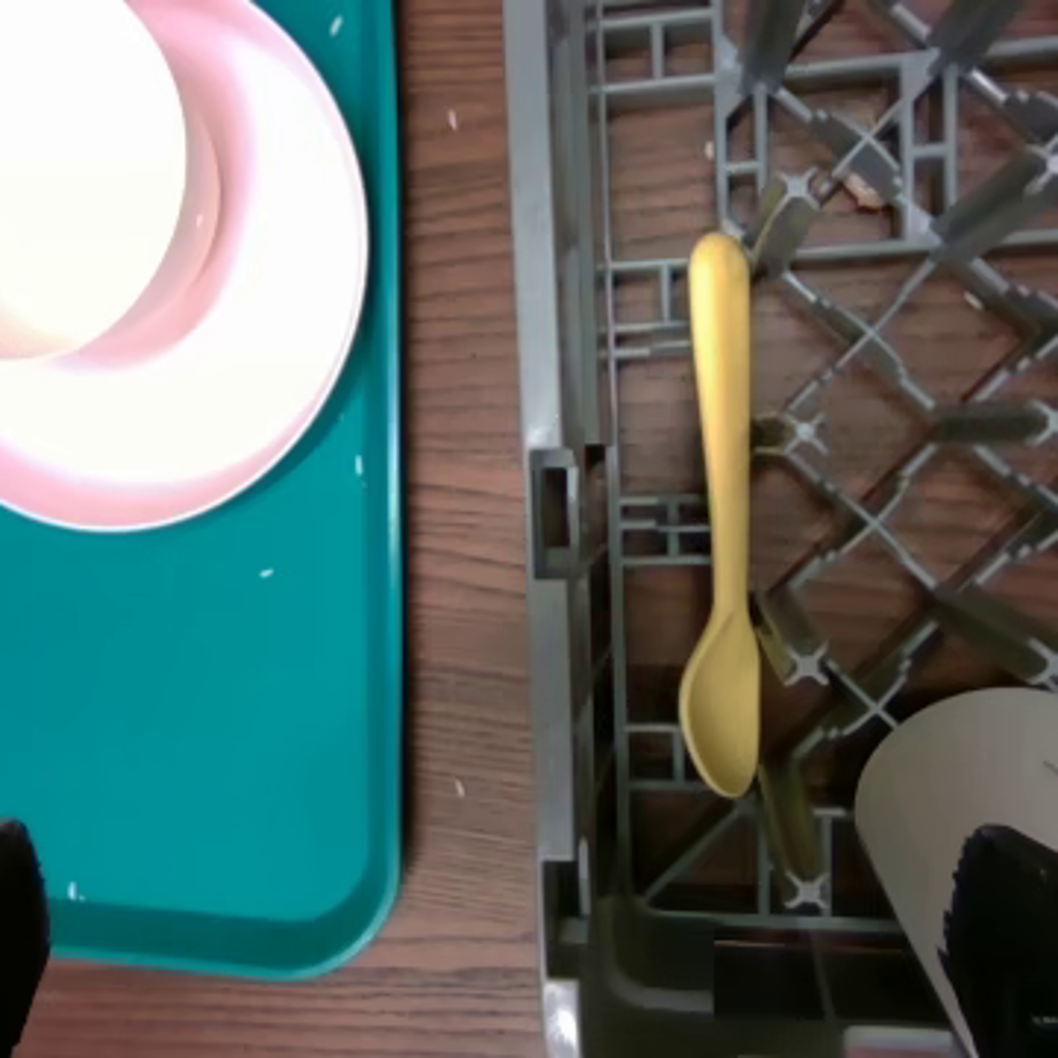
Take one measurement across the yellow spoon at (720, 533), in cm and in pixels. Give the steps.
Real size ~ 14.8 cm
Edges: (720, 233), (720, 794)
Size in pixels = 794 - 233 = 561 px
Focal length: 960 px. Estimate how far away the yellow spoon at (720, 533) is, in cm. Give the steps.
Depth = focal length * real size / size in pixels = 960 * 14.8 / 561 = 25.3 cm
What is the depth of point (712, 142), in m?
0.29
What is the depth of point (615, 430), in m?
0.30
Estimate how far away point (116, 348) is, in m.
0.33
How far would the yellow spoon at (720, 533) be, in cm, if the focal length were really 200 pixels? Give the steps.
Depth = focal length * real size / size in pixels = 200 * 14.8 / 561 = 5.3 cm
